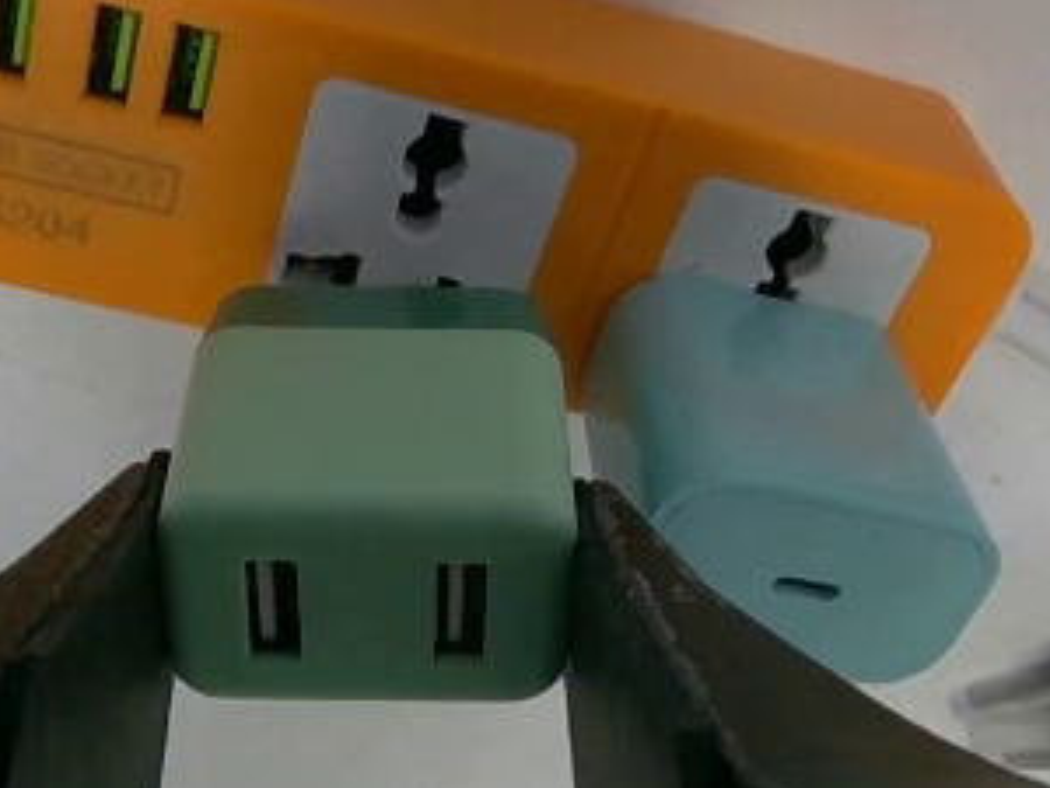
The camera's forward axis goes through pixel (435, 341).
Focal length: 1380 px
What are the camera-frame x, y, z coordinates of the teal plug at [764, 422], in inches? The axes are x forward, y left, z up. (6.2, -1.5, -0.4)
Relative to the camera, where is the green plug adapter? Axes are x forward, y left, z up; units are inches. (5.0, 0.3, -0.6)
